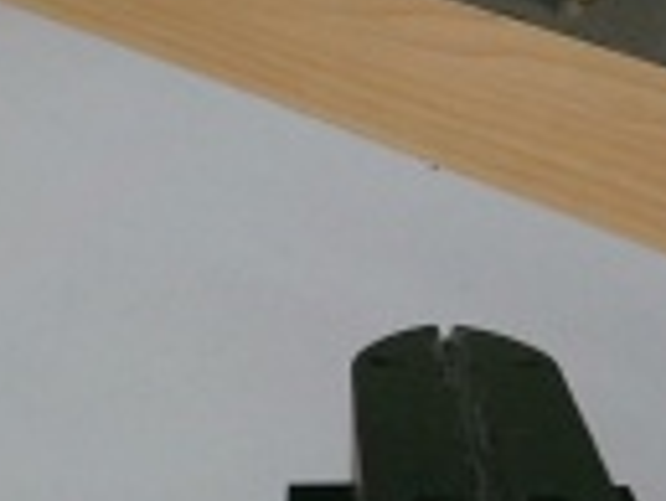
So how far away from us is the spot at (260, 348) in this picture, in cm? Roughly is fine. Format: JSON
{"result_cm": 23}
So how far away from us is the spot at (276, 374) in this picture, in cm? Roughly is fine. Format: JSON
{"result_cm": 23}
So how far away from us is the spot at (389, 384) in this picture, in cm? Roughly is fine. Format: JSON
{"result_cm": 10}
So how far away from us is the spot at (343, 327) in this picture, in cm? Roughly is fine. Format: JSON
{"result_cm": 24}
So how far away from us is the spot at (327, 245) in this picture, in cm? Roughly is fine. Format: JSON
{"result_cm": 26}
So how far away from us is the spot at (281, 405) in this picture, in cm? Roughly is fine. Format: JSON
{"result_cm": 22}
